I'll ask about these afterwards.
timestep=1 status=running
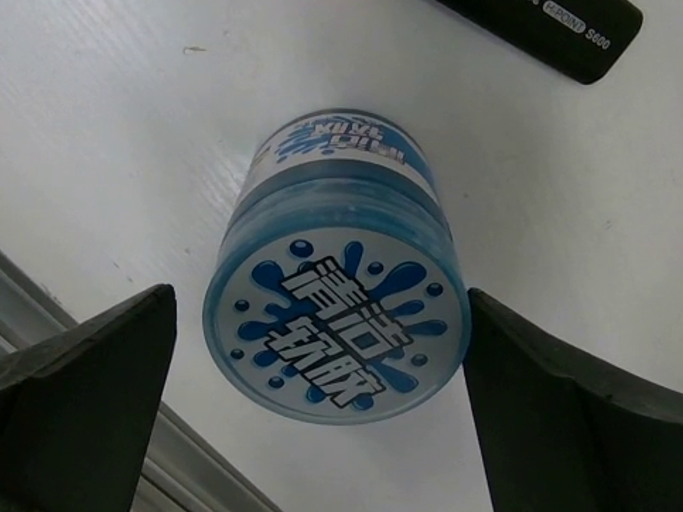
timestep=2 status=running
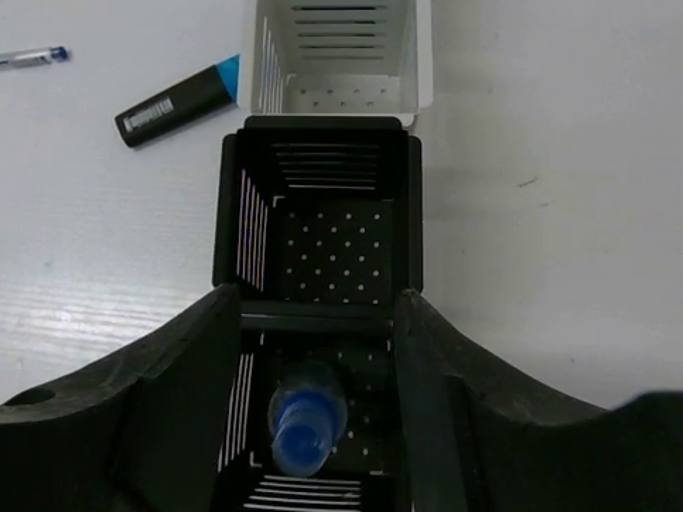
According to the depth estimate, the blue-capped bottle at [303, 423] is 24.0 centimeters from the camera.
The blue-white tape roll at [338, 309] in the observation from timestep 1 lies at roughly 12.8 centimeters from the camera.
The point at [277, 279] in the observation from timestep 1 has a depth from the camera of 12.4 centimeters.
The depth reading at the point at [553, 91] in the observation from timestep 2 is 35.0 centimeters.
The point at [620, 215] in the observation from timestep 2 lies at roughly 33.4 centimeters from the camera.
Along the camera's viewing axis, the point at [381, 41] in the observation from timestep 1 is 16.1 centimeters out.
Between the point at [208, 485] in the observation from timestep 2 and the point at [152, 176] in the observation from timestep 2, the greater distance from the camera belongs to the point at [152, 176] in the observation from timestep 2.
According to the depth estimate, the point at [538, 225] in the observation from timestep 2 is 33.4 centimeters from the camera.
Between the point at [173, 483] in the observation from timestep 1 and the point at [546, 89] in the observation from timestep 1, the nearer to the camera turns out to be the point at [546, 89] in the observation from timestep 1.
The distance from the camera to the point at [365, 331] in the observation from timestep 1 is 13.2 centimeters.
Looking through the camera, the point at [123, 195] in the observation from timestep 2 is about 34.8 centimeters away.
